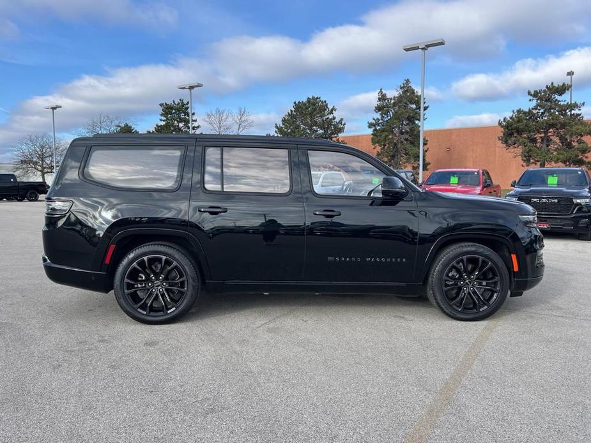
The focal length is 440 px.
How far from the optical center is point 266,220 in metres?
4.28

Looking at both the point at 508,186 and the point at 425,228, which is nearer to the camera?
the point at 425,228

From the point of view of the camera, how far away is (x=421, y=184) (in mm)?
15266

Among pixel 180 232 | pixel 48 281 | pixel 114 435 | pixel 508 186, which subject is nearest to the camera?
pixel 114 435

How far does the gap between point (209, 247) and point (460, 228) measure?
247 centimetres

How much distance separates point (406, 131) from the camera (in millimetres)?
35531

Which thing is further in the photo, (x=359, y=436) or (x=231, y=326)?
(x=231, y=326)

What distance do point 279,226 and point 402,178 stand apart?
1370 mm

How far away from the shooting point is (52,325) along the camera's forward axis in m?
4.35

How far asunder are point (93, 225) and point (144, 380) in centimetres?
174

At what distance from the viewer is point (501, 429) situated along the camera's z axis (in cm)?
261

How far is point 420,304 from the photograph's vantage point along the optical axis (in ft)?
16.7

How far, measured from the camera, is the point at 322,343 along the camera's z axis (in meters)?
3.89

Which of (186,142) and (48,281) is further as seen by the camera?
(48,281)

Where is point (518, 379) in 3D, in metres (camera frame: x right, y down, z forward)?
(1.64, 1.16, 3.24)

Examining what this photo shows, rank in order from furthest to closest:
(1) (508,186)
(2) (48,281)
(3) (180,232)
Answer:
(1) (508,186) → (2) (48,281) → (3) (180,232)

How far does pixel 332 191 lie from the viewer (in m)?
4.43

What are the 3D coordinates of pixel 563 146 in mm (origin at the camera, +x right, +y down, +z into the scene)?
(17094, -4782, 28078)

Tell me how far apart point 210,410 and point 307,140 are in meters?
2.77

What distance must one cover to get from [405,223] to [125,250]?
9.21ft

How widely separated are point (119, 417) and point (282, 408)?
39.6 inches

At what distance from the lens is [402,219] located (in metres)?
4.35

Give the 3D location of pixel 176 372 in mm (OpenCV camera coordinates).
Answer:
(-904, 1144, 3336)
